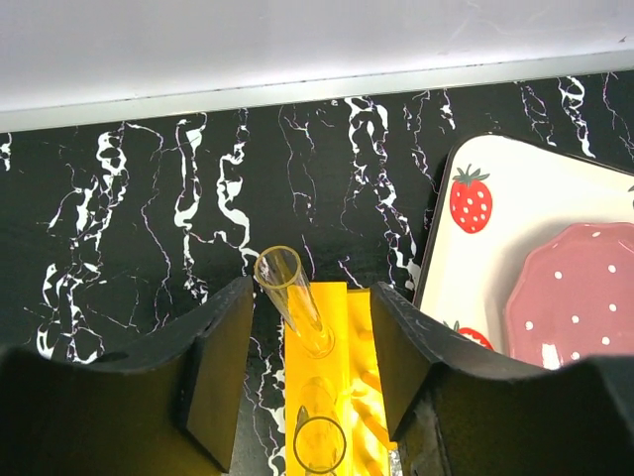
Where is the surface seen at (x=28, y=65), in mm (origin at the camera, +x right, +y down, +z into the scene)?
(-239, -145, 315)

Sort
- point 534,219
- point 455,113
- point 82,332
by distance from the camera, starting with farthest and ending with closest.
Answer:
point 455,113 → point 534,219 → point 82,332

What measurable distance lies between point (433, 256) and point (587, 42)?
291mm

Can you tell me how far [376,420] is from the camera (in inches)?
11.54

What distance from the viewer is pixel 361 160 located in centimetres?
35.8

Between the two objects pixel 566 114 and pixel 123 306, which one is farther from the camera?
pixel 566 114

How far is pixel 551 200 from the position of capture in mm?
352

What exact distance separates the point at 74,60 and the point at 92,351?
240mm

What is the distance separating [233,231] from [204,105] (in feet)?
0.418

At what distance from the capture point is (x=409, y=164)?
0.359 meters

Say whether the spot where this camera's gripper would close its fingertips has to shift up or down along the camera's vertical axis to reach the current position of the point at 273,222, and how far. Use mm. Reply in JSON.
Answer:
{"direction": "up", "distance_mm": 36}

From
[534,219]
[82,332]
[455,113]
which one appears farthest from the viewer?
[455,113]

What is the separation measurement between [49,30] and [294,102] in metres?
0.198

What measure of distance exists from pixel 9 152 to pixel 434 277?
392 millimetres

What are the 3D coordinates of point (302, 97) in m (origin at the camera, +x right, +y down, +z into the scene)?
(-0.015, -0.138, 0.371)

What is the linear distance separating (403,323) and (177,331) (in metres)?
0.057

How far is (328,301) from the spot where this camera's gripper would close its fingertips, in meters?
0.088

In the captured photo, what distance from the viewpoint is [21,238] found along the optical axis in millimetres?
326

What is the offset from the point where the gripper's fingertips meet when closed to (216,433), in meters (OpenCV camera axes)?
(-0.024, 0.029, -0.053)

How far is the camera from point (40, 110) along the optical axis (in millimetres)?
354

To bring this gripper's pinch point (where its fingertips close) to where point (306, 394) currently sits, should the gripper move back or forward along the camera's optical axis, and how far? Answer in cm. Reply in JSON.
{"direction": "forward", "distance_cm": 7.5}

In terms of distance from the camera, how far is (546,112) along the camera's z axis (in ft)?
1.245

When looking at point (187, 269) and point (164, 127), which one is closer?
point (187, 269)

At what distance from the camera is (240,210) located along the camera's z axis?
341 mm

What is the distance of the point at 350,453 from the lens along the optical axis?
0.223m

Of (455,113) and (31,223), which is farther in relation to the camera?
(455,113)

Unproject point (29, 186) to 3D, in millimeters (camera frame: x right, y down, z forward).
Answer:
(-255, -48, 337)
